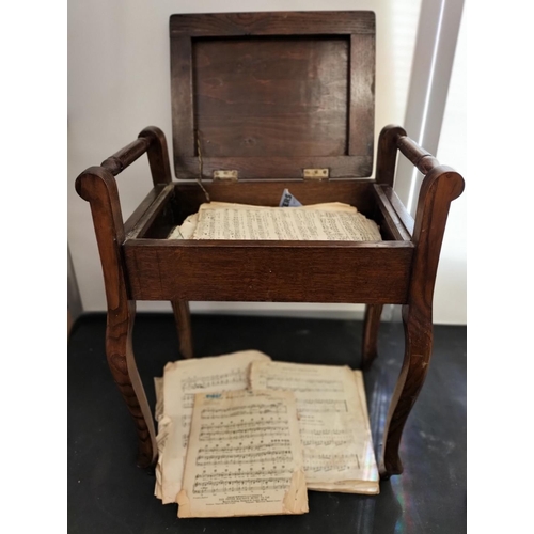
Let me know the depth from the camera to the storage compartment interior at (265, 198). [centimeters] 138.0 centimeters.
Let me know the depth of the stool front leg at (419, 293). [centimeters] 111.2 centimeters.
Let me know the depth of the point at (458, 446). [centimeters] 138.2 centimeters.
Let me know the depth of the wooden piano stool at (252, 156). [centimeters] 139.0 centimeters.
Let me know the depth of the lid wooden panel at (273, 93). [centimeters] 138.4 centimeters.
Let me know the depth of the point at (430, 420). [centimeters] 144.0 centimeters.
